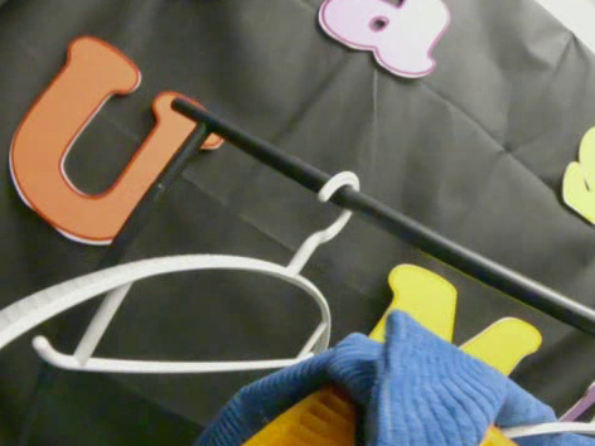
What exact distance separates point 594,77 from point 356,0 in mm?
557

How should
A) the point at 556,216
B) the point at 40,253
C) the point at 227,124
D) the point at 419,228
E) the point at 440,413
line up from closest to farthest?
the point at 440,413
the point at 419,228
the point at 227,124
the point at 40,253
the point at 556,216

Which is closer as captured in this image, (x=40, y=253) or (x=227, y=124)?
(x=227, y=124)

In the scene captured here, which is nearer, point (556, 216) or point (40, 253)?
point (40, 253)

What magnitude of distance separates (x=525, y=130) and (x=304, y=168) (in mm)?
551

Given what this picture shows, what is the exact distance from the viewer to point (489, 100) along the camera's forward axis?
2.029 feet

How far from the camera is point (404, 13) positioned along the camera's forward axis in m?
0.600

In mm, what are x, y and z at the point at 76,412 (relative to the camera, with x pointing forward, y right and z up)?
(522, -381, -355)

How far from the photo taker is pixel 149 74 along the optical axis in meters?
0.547

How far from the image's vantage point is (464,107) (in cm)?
61.1

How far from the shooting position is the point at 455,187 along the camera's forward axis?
603 millimetres

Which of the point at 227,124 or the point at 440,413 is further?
the point at 227,124

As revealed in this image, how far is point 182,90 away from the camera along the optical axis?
1.827 feet

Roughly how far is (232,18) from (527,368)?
0.833 metres

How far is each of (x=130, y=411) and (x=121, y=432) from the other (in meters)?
0.060

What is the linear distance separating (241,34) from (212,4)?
3.28 inches

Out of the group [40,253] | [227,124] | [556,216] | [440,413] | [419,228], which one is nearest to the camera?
[440,413]

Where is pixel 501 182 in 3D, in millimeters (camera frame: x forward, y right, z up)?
(613, 340, 75)

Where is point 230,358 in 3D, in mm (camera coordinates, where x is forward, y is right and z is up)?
(559, -105, -224)

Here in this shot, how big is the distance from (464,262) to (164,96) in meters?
0.501

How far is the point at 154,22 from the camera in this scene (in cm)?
54.3

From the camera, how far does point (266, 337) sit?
56.6 cm

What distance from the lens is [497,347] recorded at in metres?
0.577
